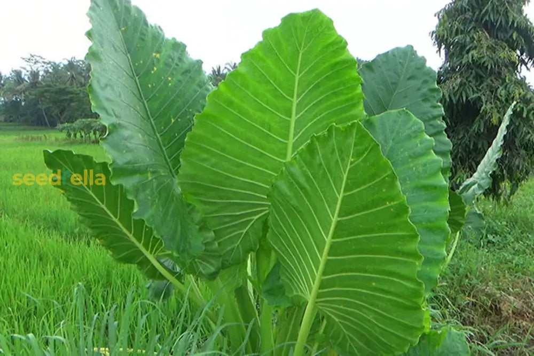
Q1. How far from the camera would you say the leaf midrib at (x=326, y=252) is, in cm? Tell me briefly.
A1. Roughly 216 centimeters.

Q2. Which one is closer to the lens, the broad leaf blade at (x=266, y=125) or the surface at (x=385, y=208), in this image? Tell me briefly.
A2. It looks like the surface at (x=385, y=208) is nearer.

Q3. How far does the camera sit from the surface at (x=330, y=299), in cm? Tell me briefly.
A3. 232 centimeters, roughly.

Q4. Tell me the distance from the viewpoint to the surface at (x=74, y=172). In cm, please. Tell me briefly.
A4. Depth: 247 centimeters.

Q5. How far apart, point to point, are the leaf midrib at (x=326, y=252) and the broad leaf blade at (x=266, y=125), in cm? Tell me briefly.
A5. Around 44 centimeters, point to point.

